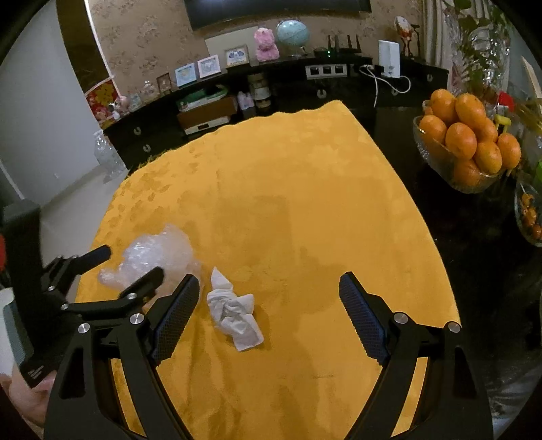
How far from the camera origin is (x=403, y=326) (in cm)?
6.4

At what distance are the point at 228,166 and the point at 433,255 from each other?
0.319 m

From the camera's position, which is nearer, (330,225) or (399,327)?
(399,327)

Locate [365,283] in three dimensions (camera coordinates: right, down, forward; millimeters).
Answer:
(89, 55, 173)

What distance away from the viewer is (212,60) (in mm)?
862

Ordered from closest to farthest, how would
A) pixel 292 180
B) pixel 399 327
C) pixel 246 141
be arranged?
pixel 399 327
pixel 292 180
pixel 246 141

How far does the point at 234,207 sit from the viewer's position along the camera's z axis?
27.2 cm

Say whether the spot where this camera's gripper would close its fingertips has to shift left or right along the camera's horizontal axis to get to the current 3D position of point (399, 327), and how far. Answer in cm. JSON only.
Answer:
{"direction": "right", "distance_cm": 5.1}

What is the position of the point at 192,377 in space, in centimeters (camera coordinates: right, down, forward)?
(-7.1, 14.3, 14.4)

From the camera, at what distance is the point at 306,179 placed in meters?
0.279

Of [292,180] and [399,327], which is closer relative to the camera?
[399,327]

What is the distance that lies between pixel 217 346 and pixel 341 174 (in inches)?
10.06

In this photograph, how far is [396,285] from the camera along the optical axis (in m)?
0.163

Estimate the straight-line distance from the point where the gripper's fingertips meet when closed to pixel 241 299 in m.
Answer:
0.051

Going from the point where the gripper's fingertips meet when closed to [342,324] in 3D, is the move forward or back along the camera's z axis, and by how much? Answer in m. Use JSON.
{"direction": "forward", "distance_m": 0.027}

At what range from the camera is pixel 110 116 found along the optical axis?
1.196 m

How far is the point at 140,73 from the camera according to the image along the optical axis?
103.4cm

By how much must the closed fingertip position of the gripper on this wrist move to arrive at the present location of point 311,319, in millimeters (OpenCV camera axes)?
(35, 47, 37)

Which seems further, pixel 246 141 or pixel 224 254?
pixel 246 141

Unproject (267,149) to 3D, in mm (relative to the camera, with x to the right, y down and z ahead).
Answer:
(-4, -130, 350)

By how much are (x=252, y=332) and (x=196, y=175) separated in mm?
277

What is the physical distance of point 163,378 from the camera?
0.143 meters

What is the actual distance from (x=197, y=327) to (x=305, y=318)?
103mm

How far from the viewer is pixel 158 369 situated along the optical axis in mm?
150

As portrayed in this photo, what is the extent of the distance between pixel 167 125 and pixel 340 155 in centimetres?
114.4

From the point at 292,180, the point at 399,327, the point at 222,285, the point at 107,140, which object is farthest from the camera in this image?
the point at 107,140

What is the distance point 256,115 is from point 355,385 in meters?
1.419
